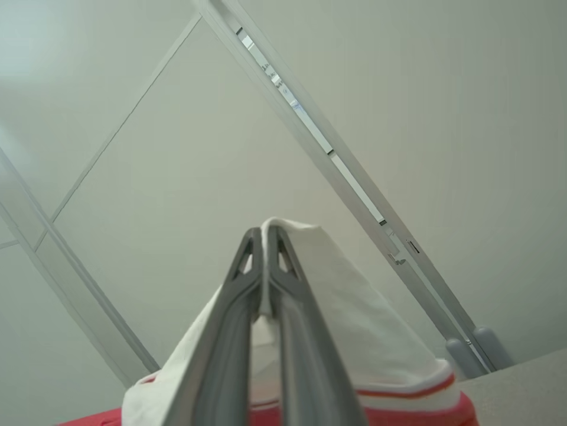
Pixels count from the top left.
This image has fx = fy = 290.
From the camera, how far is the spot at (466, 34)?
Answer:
About 57.8 centimetres.
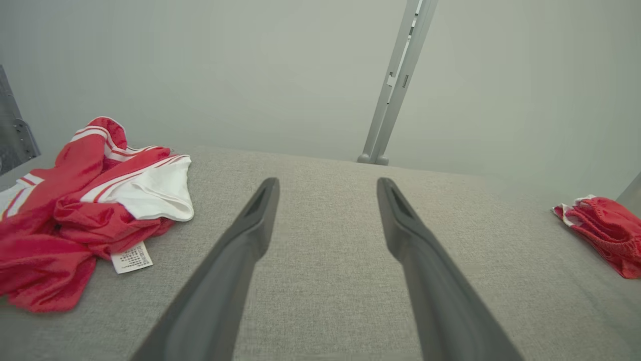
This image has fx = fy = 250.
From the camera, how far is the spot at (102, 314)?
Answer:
About 17.1 centimetres.
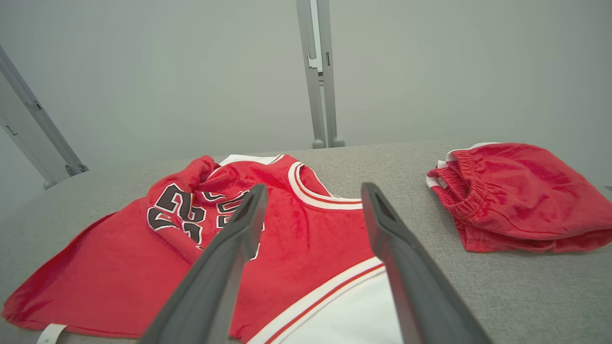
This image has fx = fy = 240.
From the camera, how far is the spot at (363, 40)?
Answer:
About 63.3 centimetres.
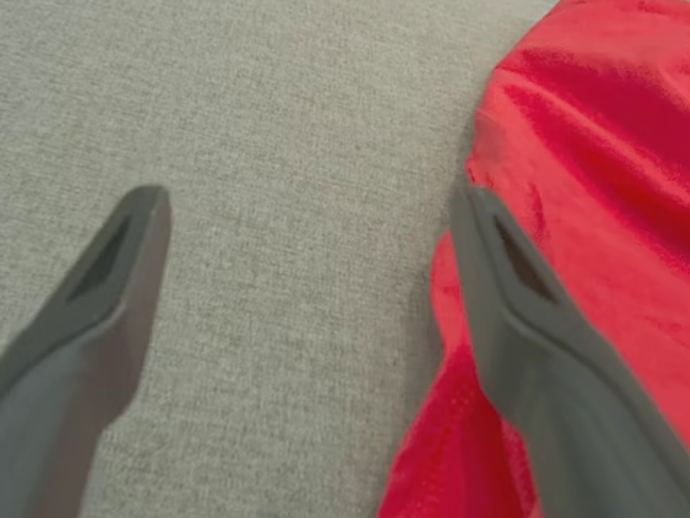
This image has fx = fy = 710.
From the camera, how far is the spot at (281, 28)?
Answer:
About 28.2 centimetres.
